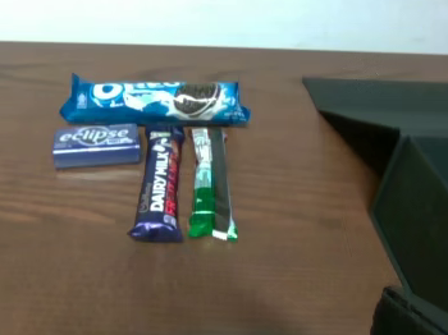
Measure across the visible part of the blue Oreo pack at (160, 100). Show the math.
True size ≈ 17.0 cm
Edge pixels: (68, 98), (238, 102)
Size in pixels = sqrt((238 - 68)^2 + (102 - 98)^2) = 170 px
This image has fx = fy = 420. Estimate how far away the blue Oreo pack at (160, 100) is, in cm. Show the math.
Distance from the camera = focal length * true size / size in pixels = 420 * 17.0 / 170 = 42.0 cm
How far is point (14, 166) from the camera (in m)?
0.385
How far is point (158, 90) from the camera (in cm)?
41.5
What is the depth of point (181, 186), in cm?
35.0
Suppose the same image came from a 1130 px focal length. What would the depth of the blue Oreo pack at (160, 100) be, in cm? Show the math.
Distance from the camera = focal length * true size / size in pixels = 1130 * 17.0 / 170 = 113.0 cm
